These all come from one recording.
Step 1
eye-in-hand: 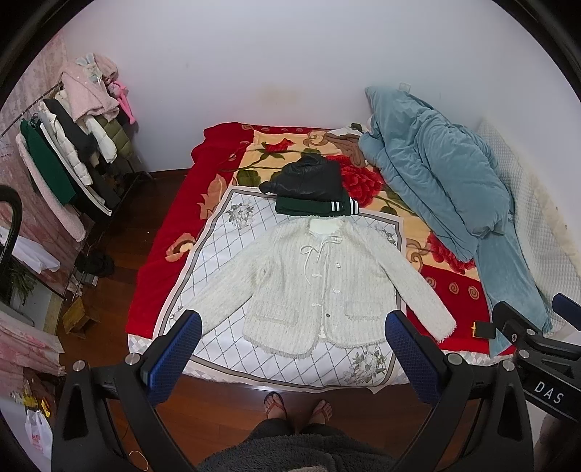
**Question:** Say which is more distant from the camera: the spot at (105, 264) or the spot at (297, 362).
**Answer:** the spot at (105, 264)

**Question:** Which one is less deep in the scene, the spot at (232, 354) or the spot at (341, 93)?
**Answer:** the spot at (232, 354)

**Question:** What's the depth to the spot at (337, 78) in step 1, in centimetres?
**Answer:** about 58.2 cm

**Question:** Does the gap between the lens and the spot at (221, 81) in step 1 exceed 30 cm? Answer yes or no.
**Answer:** yes

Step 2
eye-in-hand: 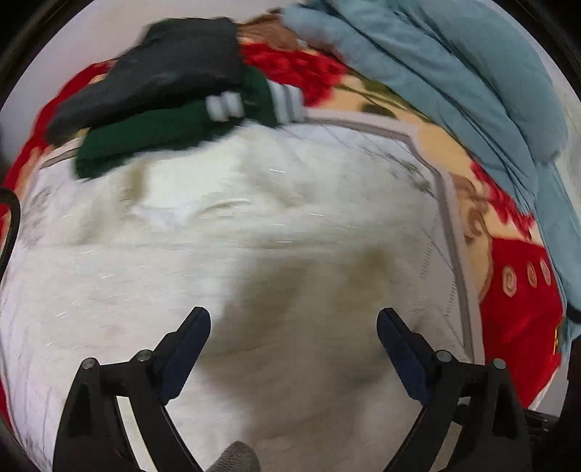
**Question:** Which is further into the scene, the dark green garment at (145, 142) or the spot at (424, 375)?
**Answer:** the dark green garment at (145, 142)

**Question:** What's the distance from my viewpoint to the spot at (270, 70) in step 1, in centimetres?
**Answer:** about 59.7 cm

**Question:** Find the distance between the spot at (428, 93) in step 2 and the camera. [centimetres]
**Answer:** about 32.6 cm

